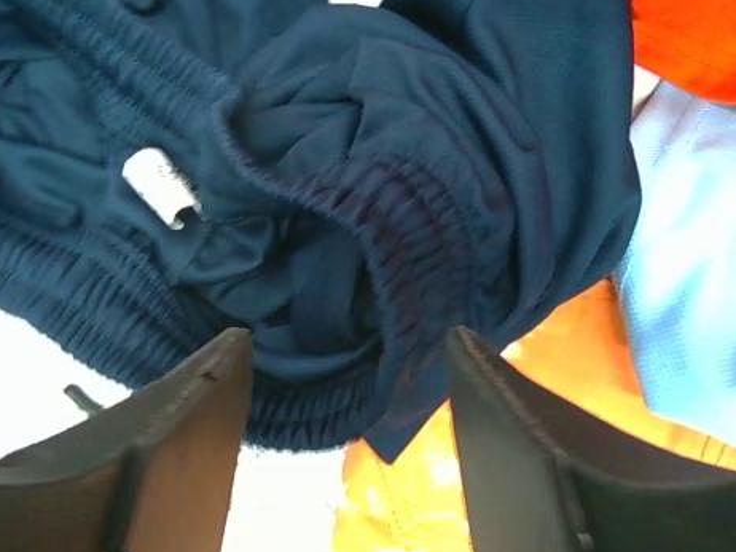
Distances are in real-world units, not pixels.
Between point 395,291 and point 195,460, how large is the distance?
2.70 inches

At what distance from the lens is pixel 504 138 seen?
186 mm

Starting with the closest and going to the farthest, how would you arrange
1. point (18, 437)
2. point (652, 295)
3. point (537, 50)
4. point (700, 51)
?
point (537, 50)
point (652, 295)
point (700, 51)
point (18, 437)

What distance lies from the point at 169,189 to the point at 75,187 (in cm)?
5.8

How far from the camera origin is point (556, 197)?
20.6 centimetres

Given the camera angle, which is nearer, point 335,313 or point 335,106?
point 335,313

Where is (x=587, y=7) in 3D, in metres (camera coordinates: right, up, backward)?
(0.068, 0.084, -0.193)

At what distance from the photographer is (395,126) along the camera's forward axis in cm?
18.5

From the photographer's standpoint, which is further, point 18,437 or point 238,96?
point 18,437

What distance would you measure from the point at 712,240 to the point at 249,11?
19.6 centimetres

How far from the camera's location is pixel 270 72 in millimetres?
241

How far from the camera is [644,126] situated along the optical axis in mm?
239

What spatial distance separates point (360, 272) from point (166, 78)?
4.33 inches

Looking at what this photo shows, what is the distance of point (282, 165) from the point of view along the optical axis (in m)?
0.224

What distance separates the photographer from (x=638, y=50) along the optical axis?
0.250m

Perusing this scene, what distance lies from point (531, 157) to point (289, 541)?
234mm

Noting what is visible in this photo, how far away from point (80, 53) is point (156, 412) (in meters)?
0.194

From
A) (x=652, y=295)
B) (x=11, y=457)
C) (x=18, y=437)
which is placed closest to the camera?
(x=11, y=457)

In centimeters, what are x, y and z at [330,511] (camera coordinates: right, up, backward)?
(-1.9, -11.7, -31.3)

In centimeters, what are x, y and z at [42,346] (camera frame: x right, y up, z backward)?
(-16.9, -3.7, -32.0)

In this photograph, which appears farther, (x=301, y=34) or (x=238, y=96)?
(x=301, y=34)

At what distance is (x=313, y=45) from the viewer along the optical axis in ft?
0.763

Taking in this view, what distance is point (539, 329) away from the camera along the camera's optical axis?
253mm
